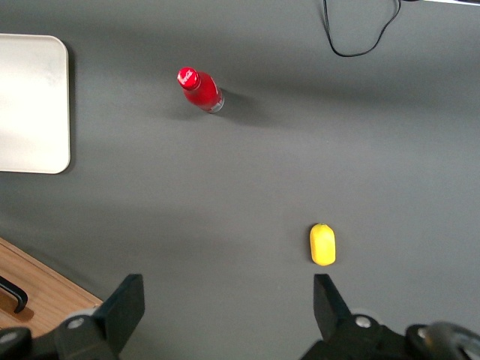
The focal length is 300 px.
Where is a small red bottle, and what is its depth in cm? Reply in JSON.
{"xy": [200, 90], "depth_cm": 41.9}
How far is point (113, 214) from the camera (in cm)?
60.2
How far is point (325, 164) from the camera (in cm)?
58.1
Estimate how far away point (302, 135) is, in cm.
57.4
